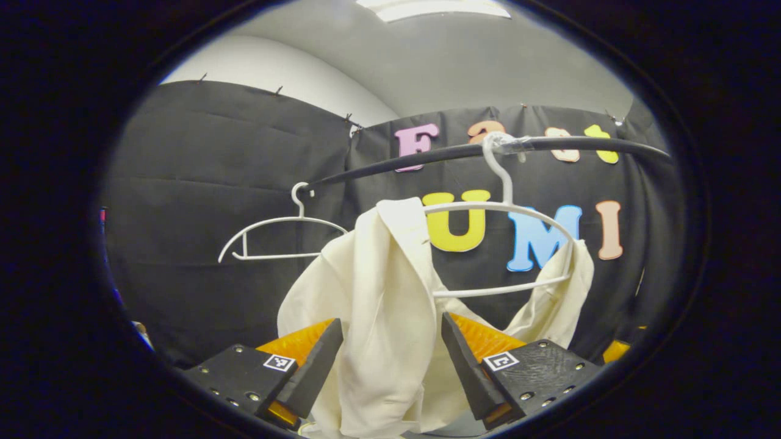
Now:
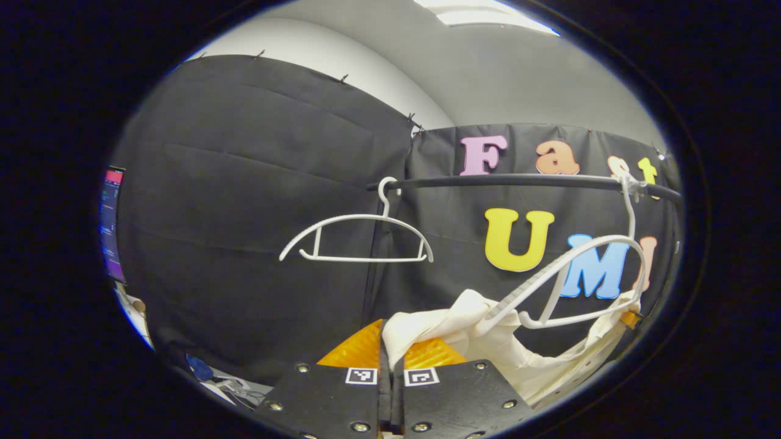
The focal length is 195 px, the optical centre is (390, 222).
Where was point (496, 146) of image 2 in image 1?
[427, 134]
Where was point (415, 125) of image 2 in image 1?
[353, 125]
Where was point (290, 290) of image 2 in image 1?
[255, 297]
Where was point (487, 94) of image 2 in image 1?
[426, 84]
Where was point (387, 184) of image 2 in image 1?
[299, 188]
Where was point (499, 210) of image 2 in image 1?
[435, 194]
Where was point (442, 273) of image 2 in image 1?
hidden
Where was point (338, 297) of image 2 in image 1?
hidden
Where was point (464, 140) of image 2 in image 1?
[397, 133]
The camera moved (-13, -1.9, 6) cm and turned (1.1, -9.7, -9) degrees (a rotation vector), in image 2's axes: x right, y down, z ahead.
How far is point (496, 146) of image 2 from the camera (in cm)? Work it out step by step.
In image 1: (427, 134)
Lens distortion: too large to triangulate
Estimated depth ≈ 91.3 cm
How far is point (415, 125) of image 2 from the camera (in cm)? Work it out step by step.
In image 1: (353, 125)
Lens distortion: too large to triangulate
Estimated depth ≈ 134.5 cm
